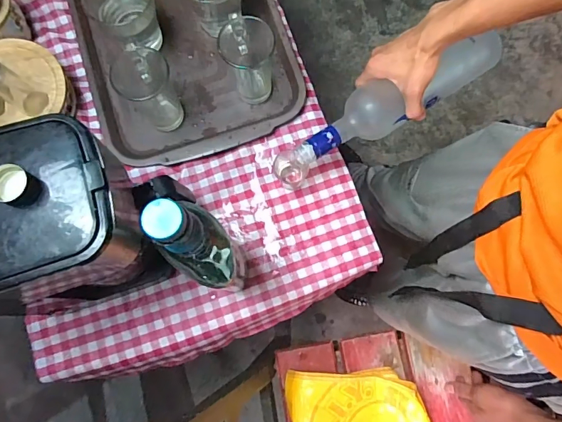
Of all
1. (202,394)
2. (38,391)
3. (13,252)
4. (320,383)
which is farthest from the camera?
(202,394)

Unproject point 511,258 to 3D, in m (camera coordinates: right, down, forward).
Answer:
(0.220, 0.045, 0.387)

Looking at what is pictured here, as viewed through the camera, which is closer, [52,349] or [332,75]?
[52,349]

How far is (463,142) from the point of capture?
22.50 inches

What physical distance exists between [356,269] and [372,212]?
1.829 feet

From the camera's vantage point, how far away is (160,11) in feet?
2.123

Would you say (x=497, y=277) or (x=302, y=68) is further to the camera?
(x=302, y=68)

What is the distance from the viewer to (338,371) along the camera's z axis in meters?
0.777

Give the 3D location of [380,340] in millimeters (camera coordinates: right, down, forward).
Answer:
(192, 249, 786)

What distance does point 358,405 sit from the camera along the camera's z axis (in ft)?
2.421

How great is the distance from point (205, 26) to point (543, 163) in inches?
19.49

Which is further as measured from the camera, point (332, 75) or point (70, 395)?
point (332, 75)

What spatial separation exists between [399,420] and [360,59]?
3.506 ft

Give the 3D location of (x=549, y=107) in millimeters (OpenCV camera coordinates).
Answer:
(877, -336, 1321)

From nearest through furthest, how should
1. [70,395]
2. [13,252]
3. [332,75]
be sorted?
[13,252], [70,395], [332,75]

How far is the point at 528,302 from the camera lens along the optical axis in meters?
0.365

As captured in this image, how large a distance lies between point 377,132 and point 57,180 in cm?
38.1

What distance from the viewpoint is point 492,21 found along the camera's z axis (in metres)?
0.425

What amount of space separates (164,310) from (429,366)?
519 mm

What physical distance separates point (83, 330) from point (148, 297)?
93mm

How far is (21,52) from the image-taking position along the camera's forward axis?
1.890 feet

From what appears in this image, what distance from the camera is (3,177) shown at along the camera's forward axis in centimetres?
32.2

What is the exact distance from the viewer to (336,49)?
54.23 inches
